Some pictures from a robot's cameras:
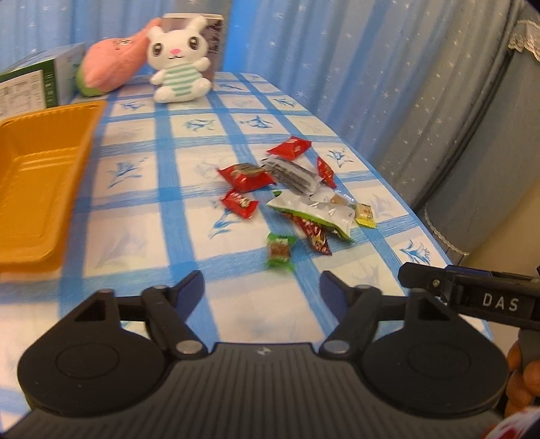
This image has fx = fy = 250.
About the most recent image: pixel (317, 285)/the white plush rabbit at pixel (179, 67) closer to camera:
Pixel (317, 285)
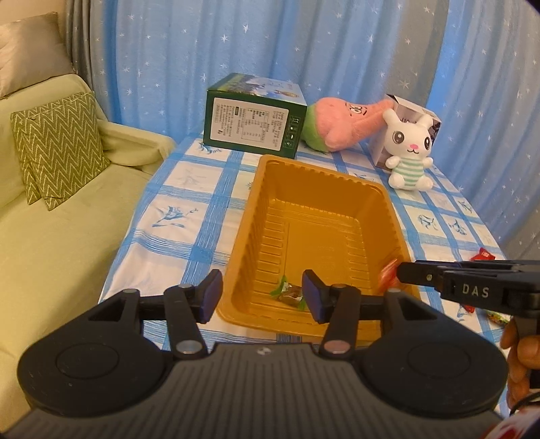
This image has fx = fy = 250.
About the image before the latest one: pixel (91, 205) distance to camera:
0.25 metres
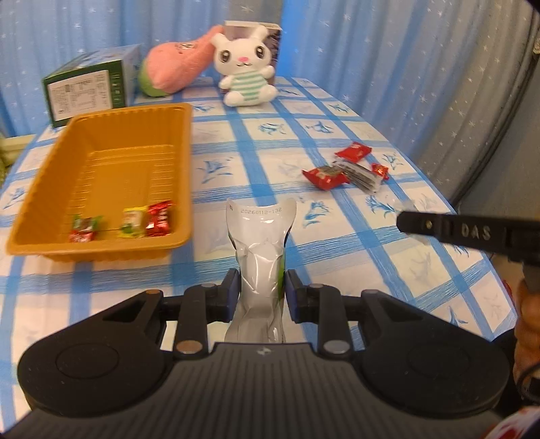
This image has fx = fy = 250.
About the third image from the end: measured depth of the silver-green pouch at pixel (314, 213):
0.29 metres
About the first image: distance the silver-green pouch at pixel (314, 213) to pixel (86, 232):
0.26 metres
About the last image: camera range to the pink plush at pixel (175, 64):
0.47 metres
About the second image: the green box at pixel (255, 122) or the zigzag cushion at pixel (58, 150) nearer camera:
The green box
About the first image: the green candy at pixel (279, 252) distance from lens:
0.25 metres
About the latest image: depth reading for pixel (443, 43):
0.62 metres
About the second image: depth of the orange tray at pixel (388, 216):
0.34 metres
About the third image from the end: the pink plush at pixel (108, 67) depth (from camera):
0.39 metres
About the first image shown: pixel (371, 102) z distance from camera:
0.87 metres
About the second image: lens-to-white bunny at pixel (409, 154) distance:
0.49 metres
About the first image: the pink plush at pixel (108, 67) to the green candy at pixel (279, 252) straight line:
0.50 metres
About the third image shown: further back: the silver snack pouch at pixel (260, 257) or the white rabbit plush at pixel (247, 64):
The white rabbit plush
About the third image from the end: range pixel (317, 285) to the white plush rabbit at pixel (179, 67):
0.45 metres
